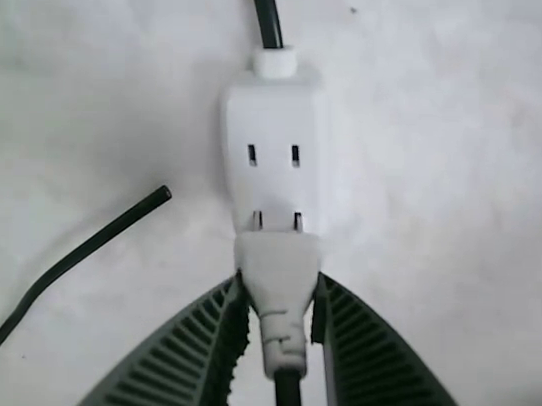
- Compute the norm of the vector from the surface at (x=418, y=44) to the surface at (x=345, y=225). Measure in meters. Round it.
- about 0.07 meters
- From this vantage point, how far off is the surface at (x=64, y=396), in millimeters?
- about 258 millimeters
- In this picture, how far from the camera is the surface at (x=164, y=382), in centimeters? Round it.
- about 9 centimeters
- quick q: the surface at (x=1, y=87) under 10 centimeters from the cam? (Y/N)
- N
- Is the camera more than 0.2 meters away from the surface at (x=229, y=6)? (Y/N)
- N
